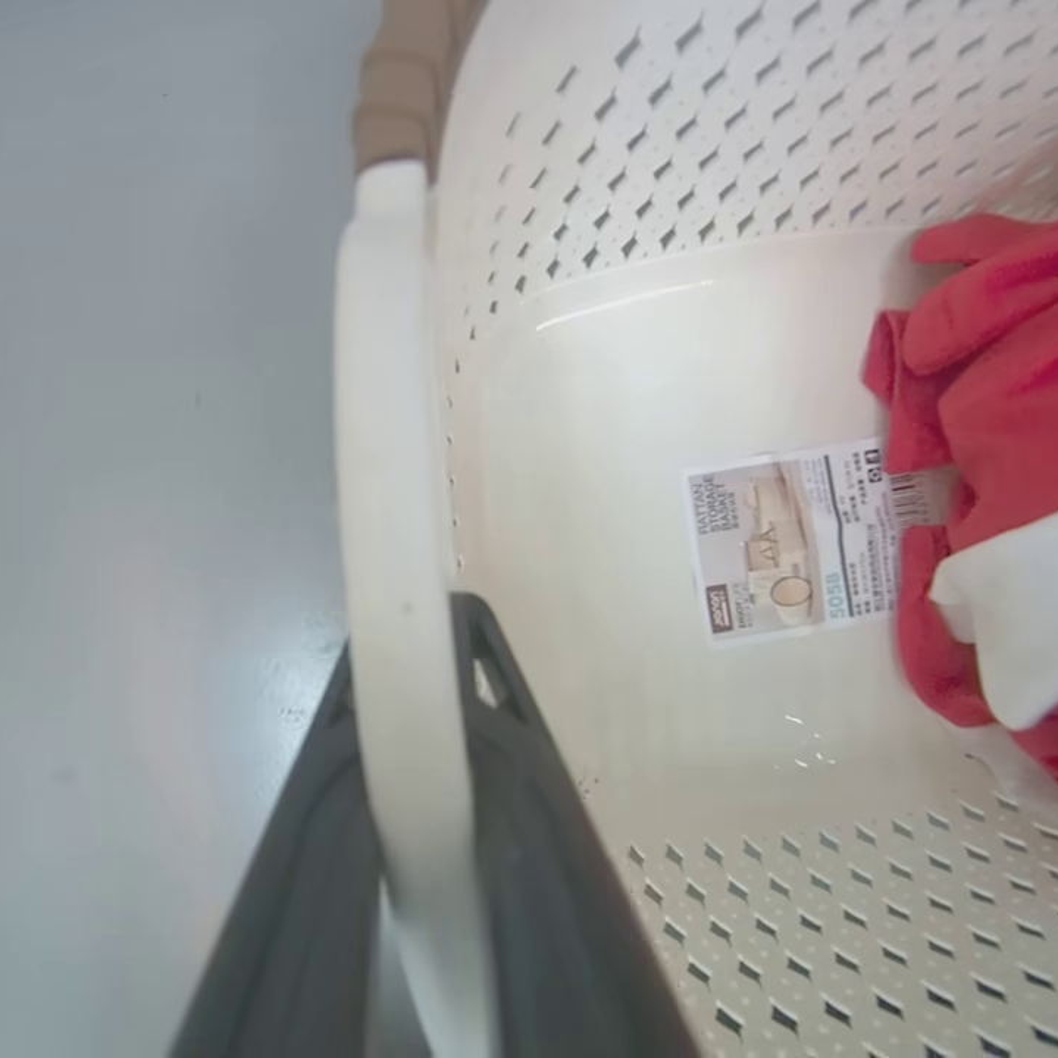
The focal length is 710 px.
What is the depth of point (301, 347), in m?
0.21
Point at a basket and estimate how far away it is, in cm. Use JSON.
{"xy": [609, 306], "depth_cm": 21.7}
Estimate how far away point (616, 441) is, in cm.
22.0
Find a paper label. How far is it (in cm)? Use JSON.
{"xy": [804, 512], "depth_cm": 22.5}
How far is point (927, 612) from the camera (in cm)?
21.9
